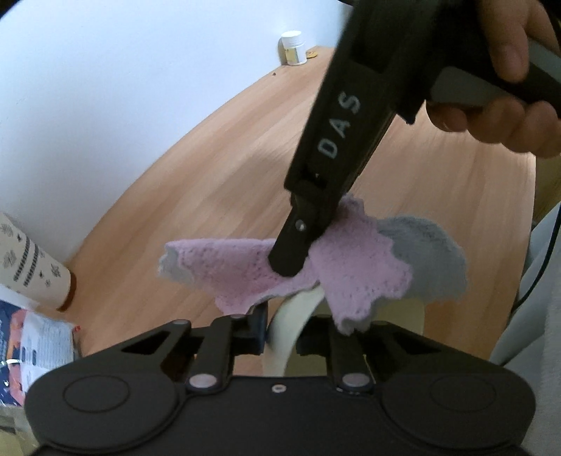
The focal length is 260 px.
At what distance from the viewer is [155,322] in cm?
24.1

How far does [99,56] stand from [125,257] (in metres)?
0.270

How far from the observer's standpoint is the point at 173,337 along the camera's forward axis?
0.078 m

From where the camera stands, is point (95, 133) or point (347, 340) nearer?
point (347, 340)

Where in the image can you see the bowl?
(288, 337)

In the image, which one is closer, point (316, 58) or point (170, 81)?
point (170, 81)

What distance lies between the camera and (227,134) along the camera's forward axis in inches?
14.28

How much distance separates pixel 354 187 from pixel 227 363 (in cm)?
24.2

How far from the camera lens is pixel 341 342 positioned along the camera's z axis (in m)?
0.078

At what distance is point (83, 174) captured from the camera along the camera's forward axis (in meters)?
0.287

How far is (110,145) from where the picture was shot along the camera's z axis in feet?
0.986

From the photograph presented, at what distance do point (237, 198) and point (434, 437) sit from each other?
286 mm

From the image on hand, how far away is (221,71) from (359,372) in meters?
0.458

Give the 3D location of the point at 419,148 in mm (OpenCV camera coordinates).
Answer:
(171, -113, 280)

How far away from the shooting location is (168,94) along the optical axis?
1.070 ft

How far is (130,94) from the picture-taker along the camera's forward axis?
0.281 meters

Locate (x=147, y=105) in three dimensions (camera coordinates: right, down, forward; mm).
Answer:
(-194, -196, 312)

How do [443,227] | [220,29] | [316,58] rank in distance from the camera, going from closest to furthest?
1. [443,227]
2. [220,29]
3. [316,58]
